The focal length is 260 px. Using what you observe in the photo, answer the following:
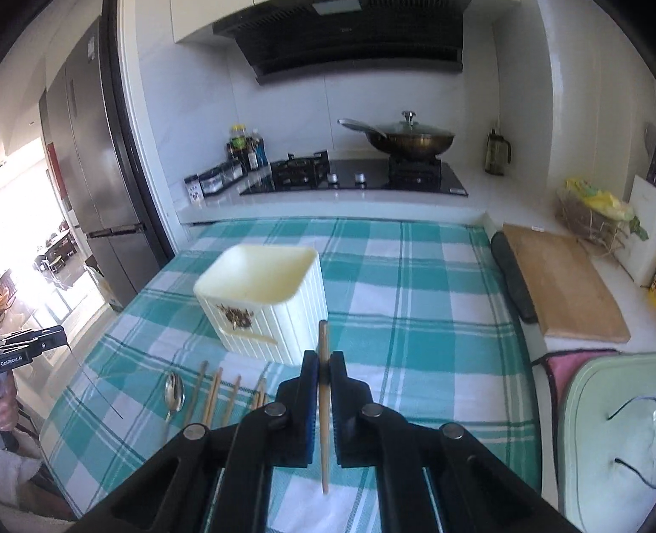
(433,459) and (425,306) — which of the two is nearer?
(433,459)

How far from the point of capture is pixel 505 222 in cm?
52.8

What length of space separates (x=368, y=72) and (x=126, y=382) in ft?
4.352

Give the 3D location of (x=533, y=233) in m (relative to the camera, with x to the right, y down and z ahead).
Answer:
(0.452, -0.084, 0.444)

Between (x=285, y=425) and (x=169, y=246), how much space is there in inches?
40.71

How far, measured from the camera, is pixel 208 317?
1.125 feet

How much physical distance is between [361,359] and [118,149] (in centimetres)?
107.3

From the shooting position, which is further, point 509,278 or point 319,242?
point 319,242

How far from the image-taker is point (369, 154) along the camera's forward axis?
1.129 meters

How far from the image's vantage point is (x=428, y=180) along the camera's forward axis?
785 mm

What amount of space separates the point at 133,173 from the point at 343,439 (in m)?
1.045

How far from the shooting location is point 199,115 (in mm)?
896

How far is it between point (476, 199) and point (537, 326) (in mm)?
478

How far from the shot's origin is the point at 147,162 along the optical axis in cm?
69.5

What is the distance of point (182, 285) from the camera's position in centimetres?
56.7

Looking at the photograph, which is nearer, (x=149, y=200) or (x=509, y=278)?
(x=509, y=278)

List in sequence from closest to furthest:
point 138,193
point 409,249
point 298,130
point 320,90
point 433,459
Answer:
1. point 433,459
2. point 409,249
3. point 138,193
4. point 320,90
5. point 298,130

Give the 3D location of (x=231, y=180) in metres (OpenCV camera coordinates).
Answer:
(-0.411, -0.380, 1.033)

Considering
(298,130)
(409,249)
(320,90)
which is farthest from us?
(298,130)

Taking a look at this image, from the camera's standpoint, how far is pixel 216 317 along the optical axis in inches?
13.39

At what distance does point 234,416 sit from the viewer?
29.5 cm

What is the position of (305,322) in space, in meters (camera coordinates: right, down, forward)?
(-0.029, 0.072, 0.333)

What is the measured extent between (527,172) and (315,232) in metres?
0.762
